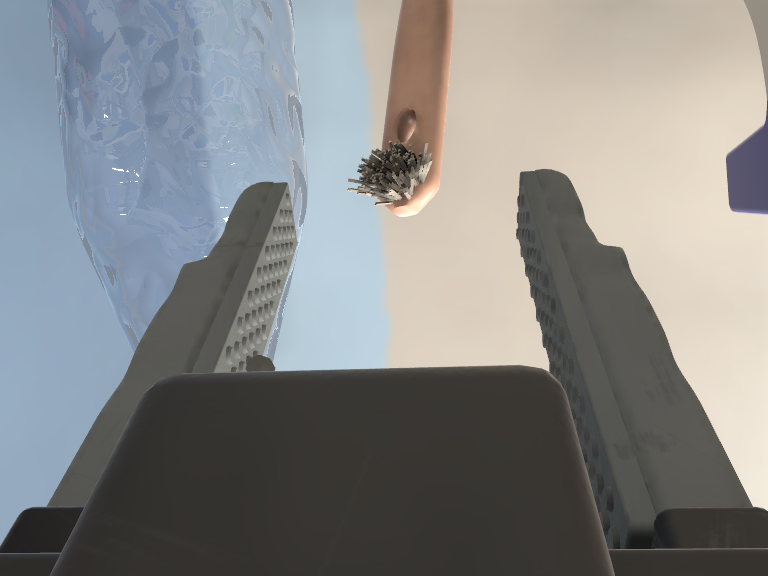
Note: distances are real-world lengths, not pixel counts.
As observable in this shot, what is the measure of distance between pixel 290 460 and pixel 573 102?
0.321 m

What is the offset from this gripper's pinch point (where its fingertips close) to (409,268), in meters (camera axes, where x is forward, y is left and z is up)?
(0.177, -0.008, -0.009)

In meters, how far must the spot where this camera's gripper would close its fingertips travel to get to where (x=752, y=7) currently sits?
0.119

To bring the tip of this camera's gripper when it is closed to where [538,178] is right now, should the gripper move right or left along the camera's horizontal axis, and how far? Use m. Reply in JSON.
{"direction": "right", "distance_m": 0.029}

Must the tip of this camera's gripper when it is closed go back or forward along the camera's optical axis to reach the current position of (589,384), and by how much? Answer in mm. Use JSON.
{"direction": "back", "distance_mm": 71}

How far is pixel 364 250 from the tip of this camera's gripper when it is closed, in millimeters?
179

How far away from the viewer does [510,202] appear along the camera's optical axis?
338 millimetres

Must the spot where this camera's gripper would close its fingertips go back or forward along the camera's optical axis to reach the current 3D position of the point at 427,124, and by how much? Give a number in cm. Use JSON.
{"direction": "forward", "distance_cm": 4.5}

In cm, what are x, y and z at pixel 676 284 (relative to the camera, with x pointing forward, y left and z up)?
(33.3, -13.9, 0.2)

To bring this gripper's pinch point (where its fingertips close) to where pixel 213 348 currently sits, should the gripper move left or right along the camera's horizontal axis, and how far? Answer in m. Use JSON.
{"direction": "left", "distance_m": 0.032}

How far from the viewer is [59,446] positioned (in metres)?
0.365

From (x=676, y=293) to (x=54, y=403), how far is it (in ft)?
1.040

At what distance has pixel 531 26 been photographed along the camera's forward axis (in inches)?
13.14

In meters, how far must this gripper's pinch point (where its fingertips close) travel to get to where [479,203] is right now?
0.179

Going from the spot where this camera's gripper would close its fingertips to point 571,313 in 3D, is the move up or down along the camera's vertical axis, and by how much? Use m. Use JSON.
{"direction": "down", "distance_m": 0.023}

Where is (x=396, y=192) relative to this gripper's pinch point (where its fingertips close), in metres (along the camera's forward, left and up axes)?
(0.039, 0.001, 0.009)

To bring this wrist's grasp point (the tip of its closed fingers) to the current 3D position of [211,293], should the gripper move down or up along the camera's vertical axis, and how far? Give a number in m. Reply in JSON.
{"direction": "down", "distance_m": 0.020}

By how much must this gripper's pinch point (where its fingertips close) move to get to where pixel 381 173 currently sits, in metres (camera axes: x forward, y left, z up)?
(0.038, 0.006, 0.015)

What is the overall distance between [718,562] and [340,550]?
0.129 feet

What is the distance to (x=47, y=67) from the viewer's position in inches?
14.02
